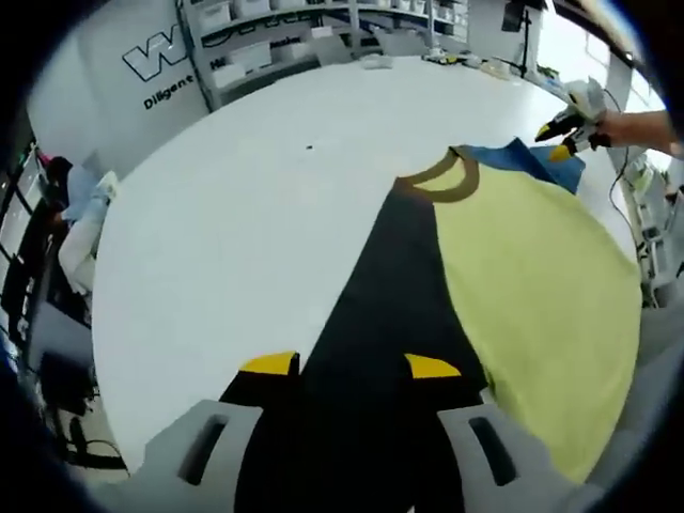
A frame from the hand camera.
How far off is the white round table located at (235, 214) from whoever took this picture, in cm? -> Approximately 25.2 cm.
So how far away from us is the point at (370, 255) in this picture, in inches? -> It's about 7.8 in away.
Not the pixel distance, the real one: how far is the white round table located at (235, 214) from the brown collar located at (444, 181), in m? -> That's roughly 0.255 m.
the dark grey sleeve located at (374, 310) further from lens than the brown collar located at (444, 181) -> no
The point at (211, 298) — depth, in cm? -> 19.3 cm, roughly.
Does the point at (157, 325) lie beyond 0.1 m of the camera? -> yes
